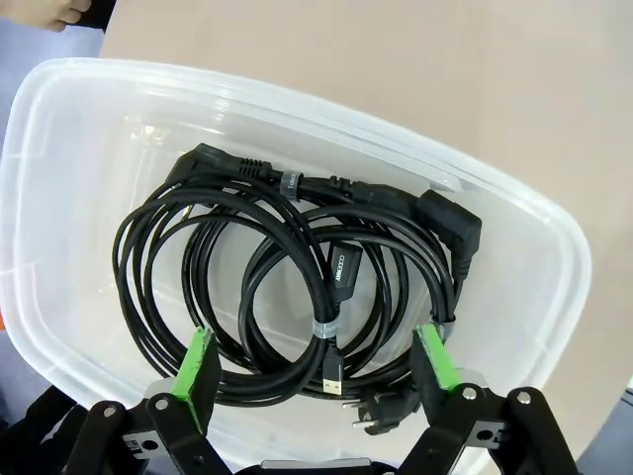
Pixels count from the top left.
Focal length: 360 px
| true distance the point at 352,87 to the point at 65,178 | 217 mm |
| the point at 608,183 distance from viewpoint | 222 mm |
| distance from camera to the point at 522,26 | 206 mm |
